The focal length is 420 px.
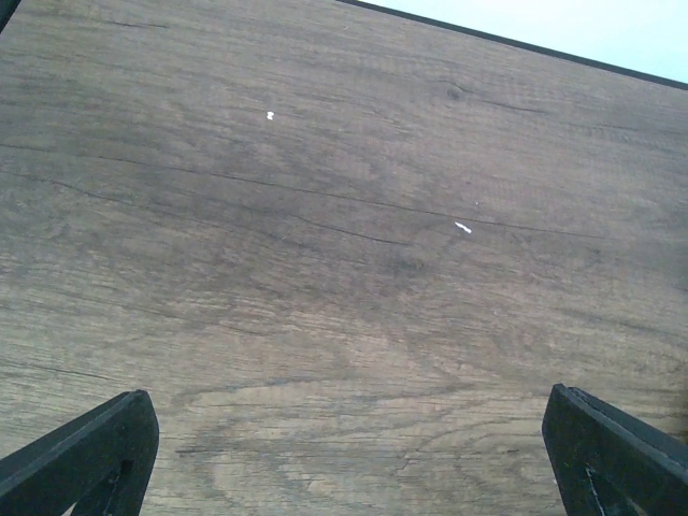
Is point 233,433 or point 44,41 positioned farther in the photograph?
point 44,41

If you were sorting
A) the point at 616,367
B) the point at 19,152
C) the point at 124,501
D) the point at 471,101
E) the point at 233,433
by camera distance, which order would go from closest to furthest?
1. the point at 124,501
2. the point at 233,433
3. the point at 19,152
4. the point at 616,367
5. the point at 471,101

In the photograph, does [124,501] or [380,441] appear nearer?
[124,501]

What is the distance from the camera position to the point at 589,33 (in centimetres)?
46.0

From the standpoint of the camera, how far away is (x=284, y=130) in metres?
0.34

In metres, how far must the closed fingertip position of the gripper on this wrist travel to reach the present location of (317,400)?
0.18

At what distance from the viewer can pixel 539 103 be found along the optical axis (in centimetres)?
42.0

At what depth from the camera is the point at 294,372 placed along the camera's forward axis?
26.9 cm

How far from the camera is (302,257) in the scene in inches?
11.91

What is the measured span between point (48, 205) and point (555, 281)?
0.38 m

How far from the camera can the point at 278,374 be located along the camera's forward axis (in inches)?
10.52

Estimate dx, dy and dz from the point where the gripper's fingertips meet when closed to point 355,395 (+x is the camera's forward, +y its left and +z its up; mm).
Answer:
(177, -4, -51)

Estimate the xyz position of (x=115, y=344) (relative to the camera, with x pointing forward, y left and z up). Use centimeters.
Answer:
(25.5, 14.2, -5.1)

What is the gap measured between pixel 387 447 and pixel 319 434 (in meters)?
0.04

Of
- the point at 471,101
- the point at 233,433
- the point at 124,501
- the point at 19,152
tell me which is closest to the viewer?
the point at 124,501

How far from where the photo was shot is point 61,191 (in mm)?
286

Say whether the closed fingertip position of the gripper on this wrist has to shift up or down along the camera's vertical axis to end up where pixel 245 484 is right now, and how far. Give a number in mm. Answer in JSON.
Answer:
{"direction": "down", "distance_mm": 93}

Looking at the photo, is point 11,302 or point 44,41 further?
point 44,41

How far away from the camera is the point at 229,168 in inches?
12.58

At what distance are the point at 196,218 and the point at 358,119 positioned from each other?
6.41 inches

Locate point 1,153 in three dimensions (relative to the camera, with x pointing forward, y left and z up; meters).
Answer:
(0.288, 0.240, 0.075)

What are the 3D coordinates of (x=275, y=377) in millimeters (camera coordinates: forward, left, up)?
(266, 46, -73)

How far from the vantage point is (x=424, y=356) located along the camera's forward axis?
0.29m

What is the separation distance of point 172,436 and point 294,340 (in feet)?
0.30

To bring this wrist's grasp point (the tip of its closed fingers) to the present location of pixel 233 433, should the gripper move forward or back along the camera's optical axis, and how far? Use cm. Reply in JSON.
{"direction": "forward", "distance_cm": 15.4}

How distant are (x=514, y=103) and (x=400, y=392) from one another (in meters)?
0.31

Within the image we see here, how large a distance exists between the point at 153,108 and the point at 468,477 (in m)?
0.35
